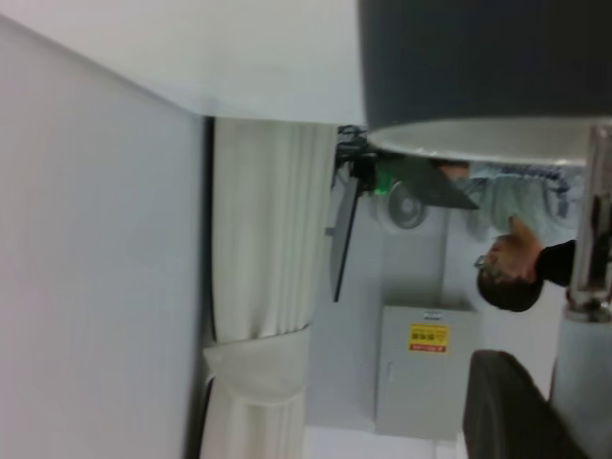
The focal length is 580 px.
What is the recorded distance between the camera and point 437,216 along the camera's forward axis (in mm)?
3468

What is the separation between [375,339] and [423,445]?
687 millimetres

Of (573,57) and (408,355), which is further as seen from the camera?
(408,355)

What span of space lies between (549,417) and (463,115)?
0.168 feet

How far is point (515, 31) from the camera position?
79 mm

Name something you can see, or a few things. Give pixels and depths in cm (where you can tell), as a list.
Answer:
- cup wall [479, 56]: 8.2 cm
- person [515, 268]

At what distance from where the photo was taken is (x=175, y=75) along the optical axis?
1.728 feet

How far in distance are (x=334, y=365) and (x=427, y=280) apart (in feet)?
2.578

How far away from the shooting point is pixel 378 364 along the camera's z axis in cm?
356.2

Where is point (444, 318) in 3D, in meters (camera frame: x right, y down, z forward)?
(0.852, 0.502, 3.471)

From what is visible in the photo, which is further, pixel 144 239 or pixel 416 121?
pixel 144 239

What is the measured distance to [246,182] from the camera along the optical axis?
89.0 cm

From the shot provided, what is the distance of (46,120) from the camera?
449mm

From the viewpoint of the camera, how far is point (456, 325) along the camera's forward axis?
346.1 cm

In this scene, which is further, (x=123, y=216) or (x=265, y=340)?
(x=265, y=340)

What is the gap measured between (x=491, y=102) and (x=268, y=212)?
0.820m

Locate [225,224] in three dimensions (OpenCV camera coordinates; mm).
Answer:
(-119, -16, 912)

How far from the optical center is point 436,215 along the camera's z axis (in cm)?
346.9
